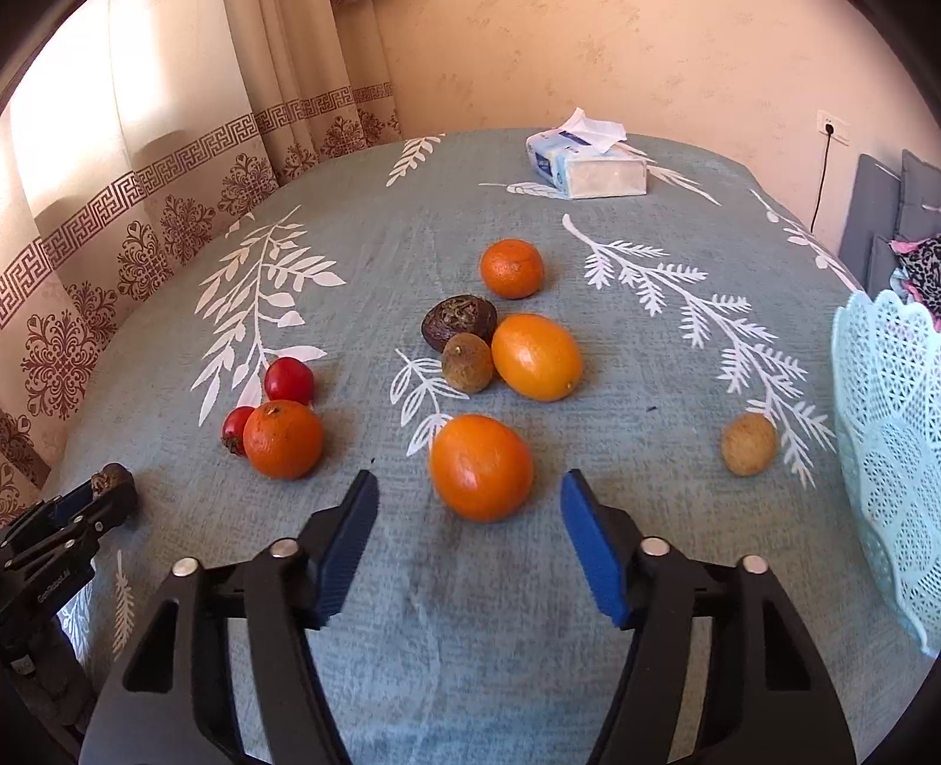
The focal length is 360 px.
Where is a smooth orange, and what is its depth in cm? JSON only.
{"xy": [478, 463], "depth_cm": 12.1}
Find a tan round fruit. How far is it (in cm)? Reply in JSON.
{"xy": [465, 359], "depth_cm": 16.5}
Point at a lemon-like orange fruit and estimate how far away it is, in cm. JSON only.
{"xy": [511, 264], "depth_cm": 20.3}
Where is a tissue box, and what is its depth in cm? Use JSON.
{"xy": [583, 171], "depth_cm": 28.8}
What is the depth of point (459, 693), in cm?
8.8
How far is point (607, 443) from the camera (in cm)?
14.8
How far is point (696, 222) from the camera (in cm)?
26.4
